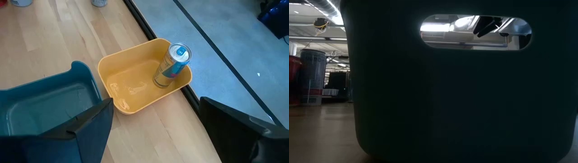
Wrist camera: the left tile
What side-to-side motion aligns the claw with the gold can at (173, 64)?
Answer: 5.1 centimetres right
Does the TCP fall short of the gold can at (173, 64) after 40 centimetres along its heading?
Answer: No
